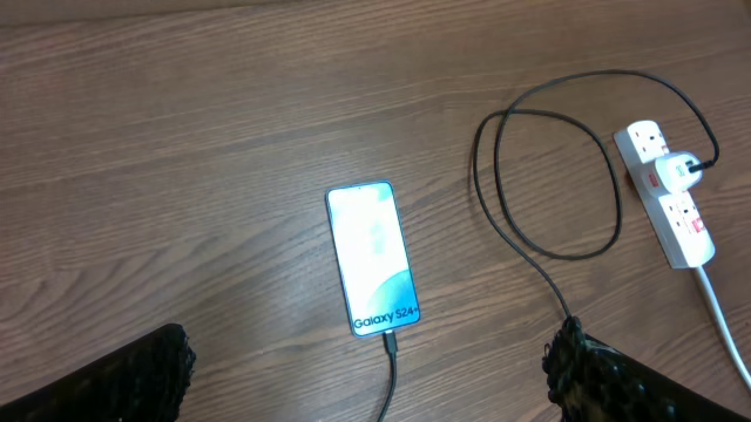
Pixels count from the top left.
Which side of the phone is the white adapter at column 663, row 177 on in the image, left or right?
Right

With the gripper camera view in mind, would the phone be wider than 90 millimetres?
No

